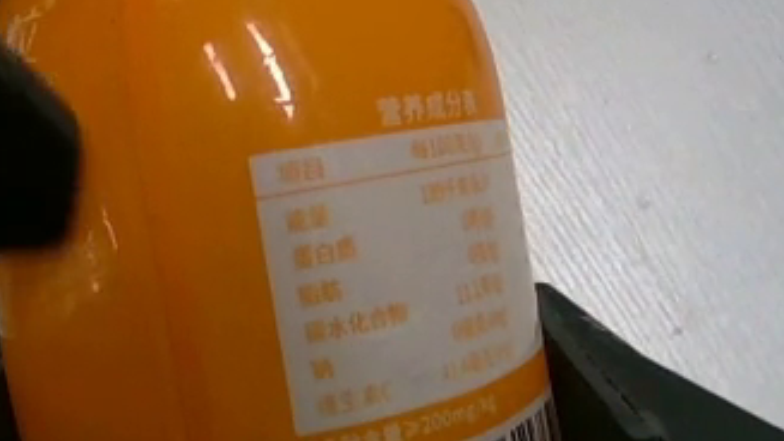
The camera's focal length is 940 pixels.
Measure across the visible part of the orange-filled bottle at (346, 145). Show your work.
Actual size ≈ 4.7 cm
Endpoints: (83, 189), (504, 119)
Size in pixels = sqrt((504 - 83)^2 + (189 - 119)^2) = 427 px
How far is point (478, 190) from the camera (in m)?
0.099
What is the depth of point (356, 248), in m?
0.089
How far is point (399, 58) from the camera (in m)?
0.095
